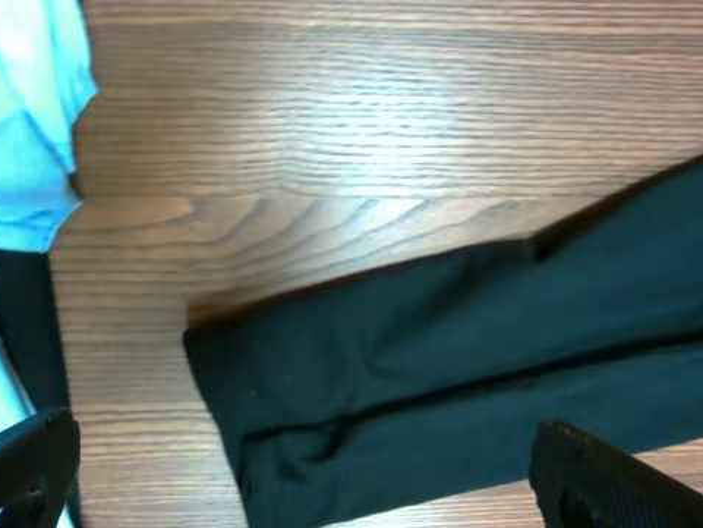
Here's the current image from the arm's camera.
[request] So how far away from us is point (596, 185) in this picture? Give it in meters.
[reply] It's about 0.294 meters away.
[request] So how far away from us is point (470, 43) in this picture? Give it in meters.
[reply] It's about 0.262 meters away.
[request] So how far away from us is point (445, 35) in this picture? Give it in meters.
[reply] It's about 0.258 meters away.
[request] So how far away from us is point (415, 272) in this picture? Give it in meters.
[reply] It's about 0.285 meters away.
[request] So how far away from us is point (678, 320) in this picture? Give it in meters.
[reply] It's about 0.324 meters away.
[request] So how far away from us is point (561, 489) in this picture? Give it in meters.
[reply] It's about 0.089 meters away.
